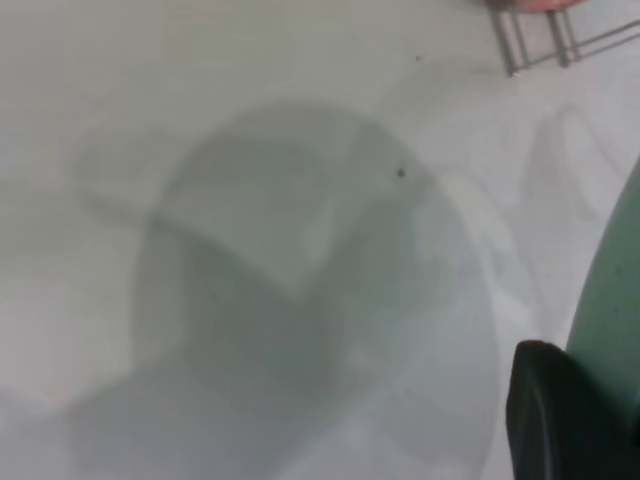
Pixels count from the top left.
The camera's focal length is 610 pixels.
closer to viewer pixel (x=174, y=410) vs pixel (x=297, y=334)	Pixel (x=174, y=410)
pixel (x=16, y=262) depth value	16.0 cm
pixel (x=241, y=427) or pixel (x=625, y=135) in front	Pixel (x=241, y=427)
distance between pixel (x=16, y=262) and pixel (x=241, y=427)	8.7 cm
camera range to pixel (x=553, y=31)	42.4 cm
